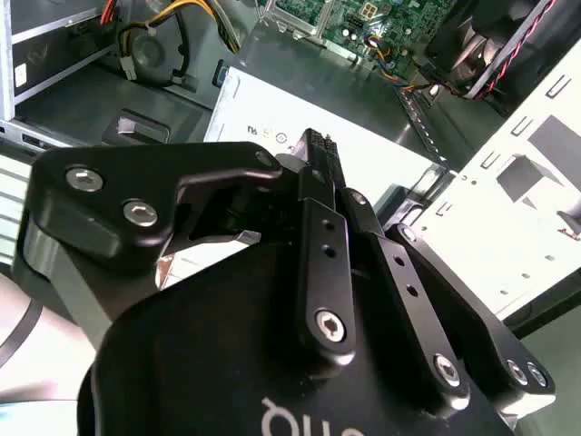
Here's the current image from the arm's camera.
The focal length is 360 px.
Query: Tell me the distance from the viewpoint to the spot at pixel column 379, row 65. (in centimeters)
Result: 31.9 cm
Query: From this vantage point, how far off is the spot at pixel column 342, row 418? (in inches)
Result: 2.5 in
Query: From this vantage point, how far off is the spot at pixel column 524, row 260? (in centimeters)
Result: 47.6 cm
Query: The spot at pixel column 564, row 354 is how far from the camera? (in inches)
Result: 66.5 in
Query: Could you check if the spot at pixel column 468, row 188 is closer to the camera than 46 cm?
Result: yep
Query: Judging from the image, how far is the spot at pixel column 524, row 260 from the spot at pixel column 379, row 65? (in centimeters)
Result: 34.2 cm
